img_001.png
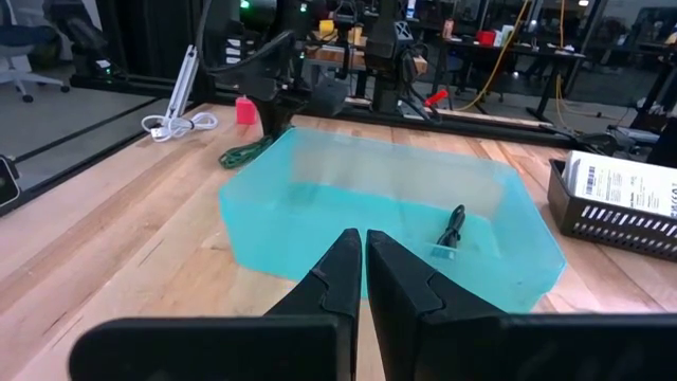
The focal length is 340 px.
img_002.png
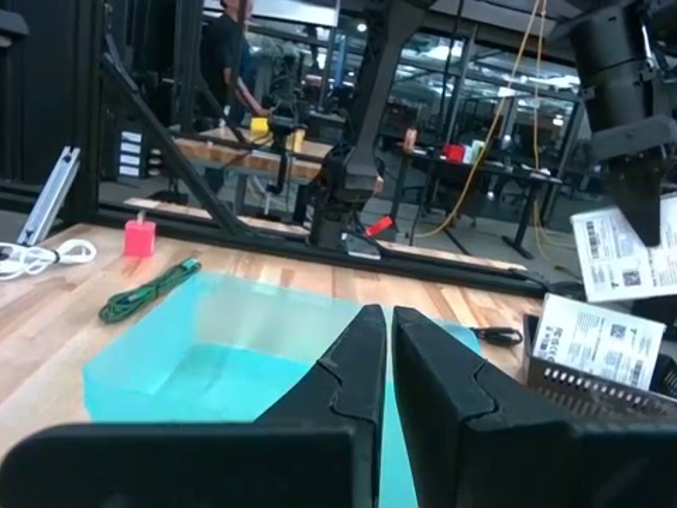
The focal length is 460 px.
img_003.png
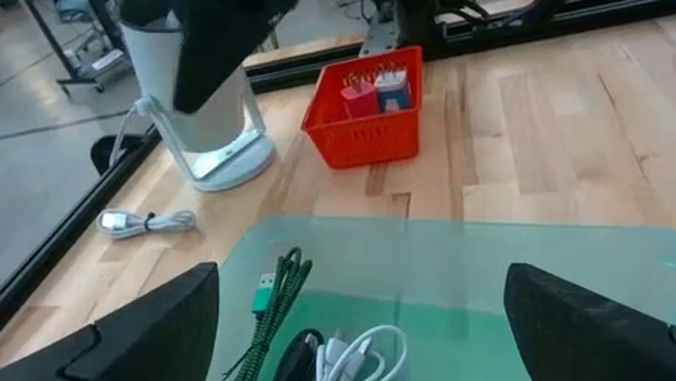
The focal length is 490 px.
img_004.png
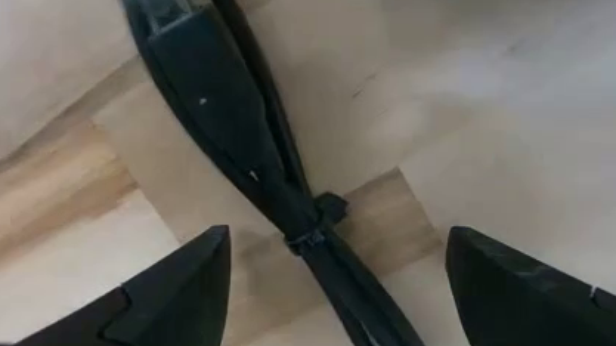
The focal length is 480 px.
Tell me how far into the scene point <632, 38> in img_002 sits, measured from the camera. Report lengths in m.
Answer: 0.37 m
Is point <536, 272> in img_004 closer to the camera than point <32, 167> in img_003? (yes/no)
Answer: yes
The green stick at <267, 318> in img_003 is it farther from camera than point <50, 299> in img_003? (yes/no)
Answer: no
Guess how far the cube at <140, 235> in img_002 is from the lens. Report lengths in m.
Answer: 0.59 m
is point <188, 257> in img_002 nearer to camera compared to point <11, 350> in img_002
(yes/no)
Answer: no
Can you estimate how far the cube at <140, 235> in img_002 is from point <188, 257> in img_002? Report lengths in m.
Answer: 0.07 m
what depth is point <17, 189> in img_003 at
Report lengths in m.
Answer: 2.80 m
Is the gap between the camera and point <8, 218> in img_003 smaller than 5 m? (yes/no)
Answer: yes
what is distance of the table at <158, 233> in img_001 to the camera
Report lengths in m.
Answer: 0.32 m
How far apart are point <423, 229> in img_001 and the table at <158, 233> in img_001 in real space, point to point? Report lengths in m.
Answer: 0.26 m
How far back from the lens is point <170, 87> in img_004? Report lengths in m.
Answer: 0.08 m
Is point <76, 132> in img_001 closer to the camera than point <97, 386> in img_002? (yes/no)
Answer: no
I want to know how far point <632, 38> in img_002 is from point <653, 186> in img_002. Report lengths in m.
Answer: 0.12 m
